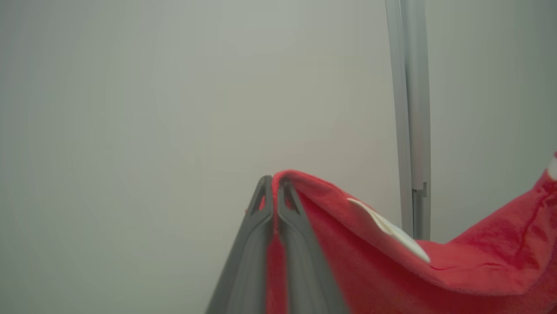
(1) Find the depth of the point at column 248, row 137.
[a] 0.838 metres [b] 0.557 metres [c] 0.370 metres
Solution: c
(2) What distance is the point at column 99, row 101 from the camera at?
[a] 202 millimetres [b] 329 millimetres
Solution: b
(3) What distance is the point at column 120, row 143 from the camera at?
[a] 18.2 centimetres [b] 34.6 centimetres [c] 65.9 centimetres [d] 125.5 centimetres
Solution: b
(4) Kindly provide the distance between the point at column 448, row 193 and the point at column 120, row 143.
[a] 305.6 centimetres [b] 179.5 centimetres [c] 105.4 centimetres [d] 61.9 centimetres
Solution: d
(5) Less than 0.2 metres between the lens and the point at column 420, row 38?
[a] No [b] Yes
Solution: a
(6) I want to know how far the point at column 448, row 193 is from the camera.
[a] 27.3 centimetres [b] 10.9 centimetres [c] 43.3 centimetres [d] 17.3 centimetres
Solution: c
